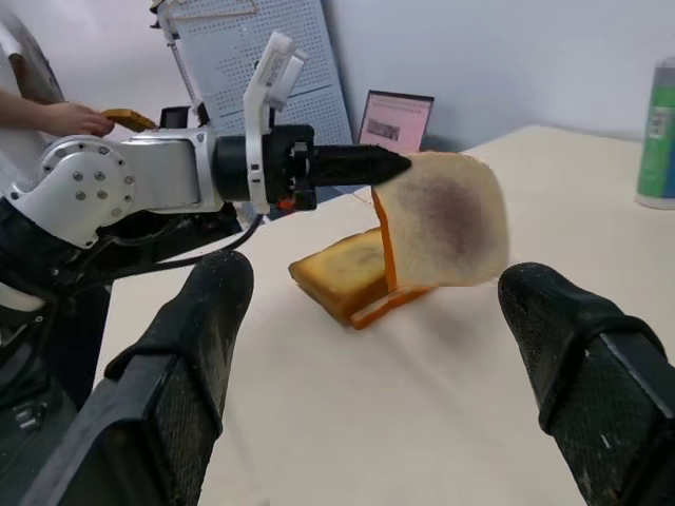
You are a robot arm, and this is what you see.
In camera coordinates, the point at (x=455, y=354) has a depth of 13.5 in.
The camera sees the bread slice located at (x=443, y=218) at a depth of 13.1 in.
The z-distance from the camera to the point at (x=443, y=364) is 13.2 in.
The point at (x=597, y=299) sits 3.0 in from the camera.
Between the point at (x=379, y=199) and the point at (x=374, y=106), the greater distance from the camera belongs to the point at (x=374, y=106).
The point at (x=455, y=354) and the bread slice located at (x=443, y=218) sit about 4.4 in from each other.
